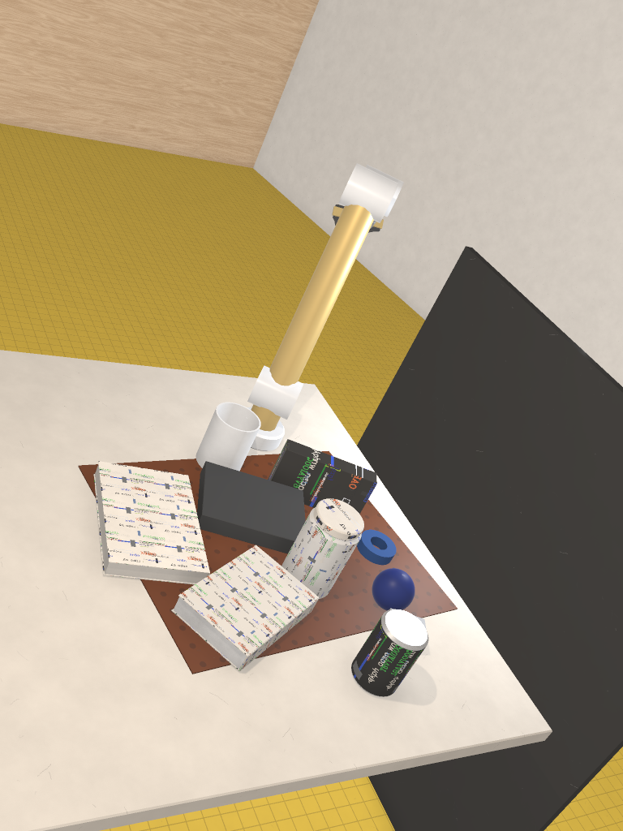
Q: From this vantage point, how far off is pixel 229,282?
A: About 399 cm.
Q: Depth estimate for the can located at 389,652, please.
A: About 122 cm.
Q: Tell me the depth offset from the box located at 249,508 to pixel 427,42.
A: About 305 cm.
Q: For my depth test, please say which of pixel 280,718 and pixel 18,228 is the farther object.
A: Pixel 18,228.
